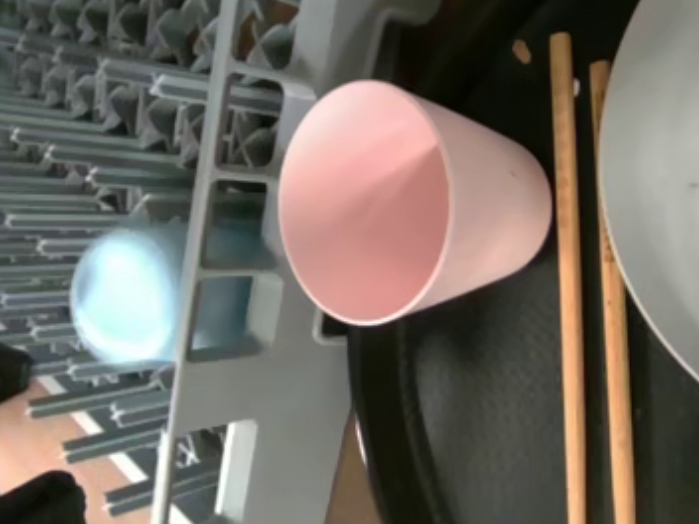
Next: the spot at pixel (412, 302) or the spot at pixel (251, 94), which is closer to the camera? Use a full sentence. In this photo, of the spot at pixel (412, 302) and the spot at pixel (251, 94), the one closer to the camera is the spot at pixel (412, 302).
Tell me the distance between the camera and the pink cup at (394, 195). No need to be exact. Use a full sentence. From the viewpoint of this photo, the pink cup at (394, 195) is 245 mm away.
